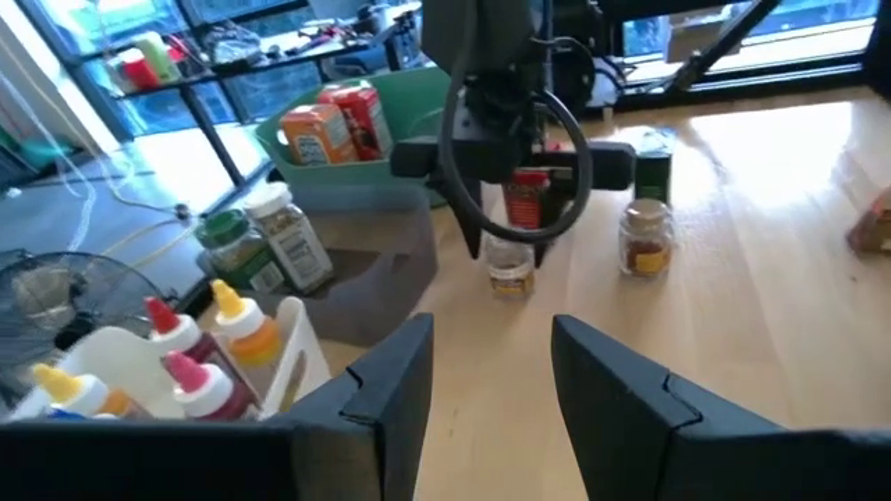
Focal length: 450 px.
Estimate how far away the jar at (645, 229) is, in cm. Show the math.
Actual span ≈ 6.3 cm
Edge pixels: (645, 199), (645, 276)
Span in the image = 276 - 199 = 77 px
Distance from the camera = focal length · actual span / span in the image = 450 · 6.3 / 77 = 36.8 cm
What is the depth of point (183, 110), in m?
4.006
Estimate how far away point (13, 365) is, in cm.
142.0
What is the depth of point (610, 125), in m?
0.618
